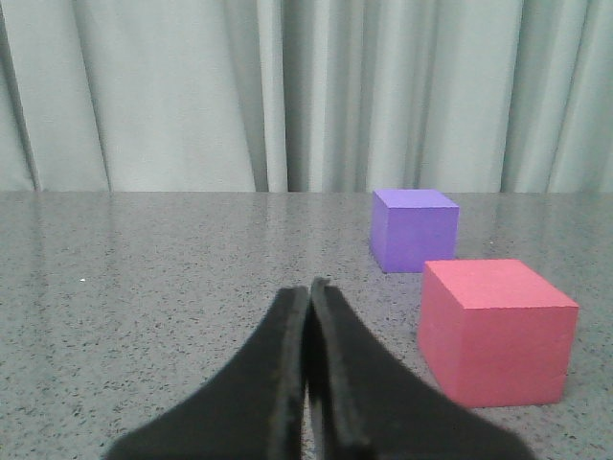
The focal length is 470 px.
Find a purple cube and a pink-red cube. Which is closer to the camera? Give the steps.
Purple cube: at (414, 225), depth: about 39.7 cm
Pink-red cube: at (496, 331), depth: about 23.6 cm
Comparison: 23.6 < 39.7
Answer: pink-red cube
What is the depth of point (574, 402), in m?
0.254
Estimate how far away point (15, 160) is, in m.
0.627
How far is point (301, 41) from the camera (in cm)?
63.0
